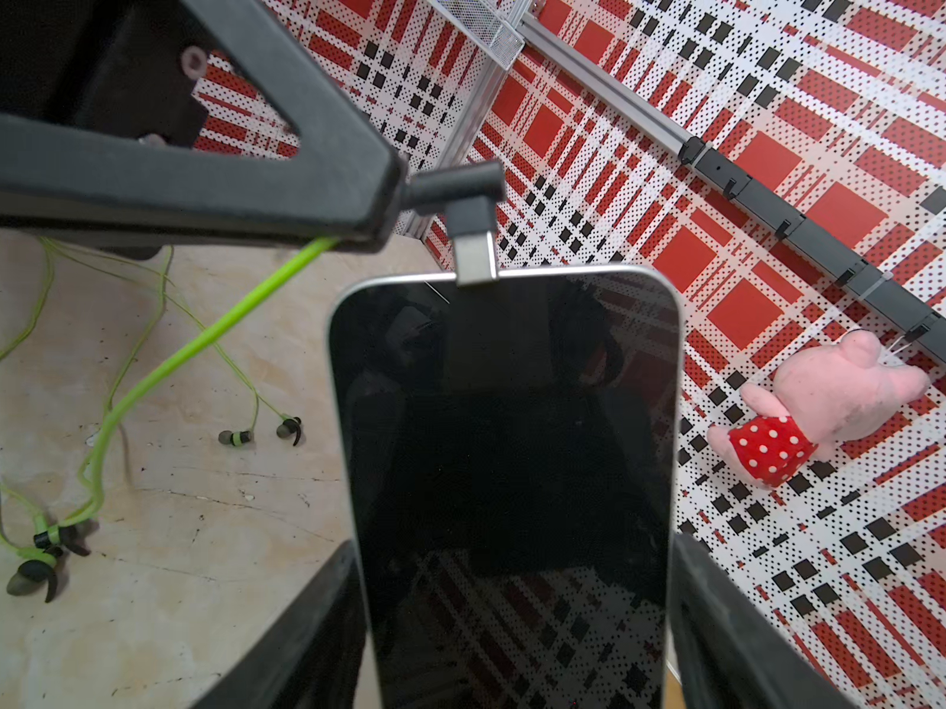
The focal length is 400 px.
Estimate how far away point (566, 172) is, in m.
0.732
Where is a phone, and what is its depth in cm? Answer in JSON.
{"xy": [507, 387], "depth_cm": 8.0}
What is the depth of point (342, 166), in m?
0.068
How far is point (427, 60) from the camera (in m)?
0.733
